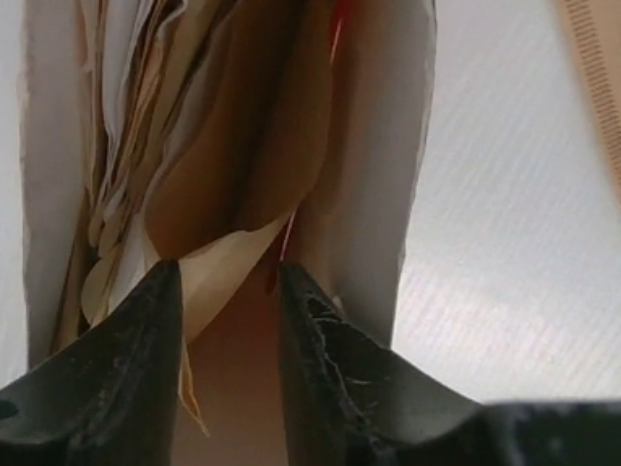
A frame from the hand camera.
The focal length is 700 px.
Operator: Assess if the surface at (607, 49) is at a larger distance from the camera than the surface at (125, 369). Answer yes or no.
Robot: yes
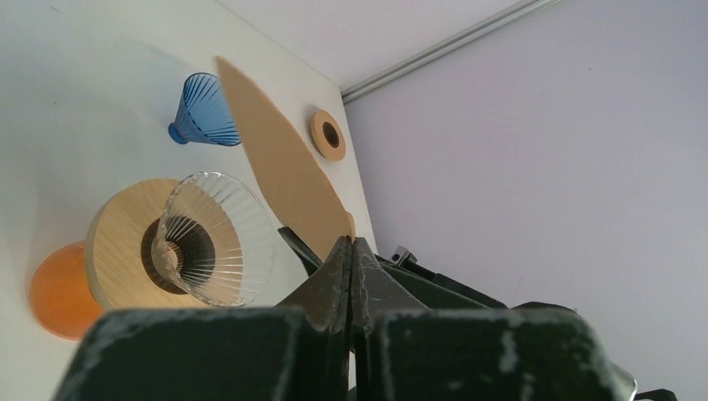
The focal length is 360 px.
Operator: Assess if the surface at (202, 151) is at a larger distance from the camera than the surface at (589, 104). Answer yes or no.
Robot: no
